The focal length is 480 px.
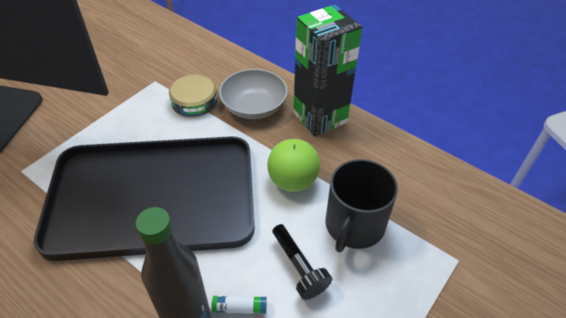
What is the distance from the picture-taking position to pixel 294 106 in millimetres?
851

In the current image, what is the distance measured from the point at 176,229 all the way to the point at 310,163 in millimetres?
219

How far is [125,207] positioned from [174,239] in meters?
0.29

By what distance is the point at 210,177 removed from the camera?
76.1 centimetres

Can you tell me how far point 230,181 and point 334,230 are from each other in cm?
18.8

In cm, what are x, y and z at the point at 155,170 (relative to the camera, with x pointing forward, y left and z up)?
(77.0, 20.7, -1.8)

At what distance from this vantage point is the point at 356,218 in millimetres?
626

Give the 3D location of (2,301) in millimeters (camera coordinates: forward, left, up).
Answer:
(627, 371, -188)

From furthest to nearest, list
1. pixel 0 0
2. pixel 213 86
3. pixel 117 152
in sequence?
1. pixel 213 86
2. pixel 117 152
3. pixel 0 0

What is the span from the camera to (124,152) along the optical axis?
0.79 meters

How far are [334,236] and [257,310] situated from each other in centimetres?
15.7

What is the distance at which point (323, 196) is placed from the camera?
2.434 feet

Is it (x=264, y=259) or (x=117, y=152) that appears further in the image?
(x=117, y=152)

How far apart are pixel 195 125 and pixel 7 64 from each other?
11.85 inches

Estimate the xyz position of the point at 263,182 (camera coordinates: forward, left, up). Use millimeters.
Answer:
(760, 32, -37)

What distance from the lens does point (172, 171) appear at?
0.77 m

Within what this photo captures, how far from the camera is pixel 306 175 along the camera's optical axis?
701 mm

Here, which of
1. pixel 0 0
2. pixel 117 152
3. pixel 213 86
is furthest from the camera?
pixel 213 86

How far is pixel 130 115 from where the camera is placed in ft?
2.81

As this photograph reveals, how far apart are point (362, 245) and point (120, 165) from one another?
0.41 meters

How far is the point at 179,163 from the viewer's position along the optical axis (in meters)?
0.78

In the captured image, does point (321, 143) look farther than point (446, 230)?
Yes

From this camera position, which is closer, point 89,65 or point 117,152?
point 89,65
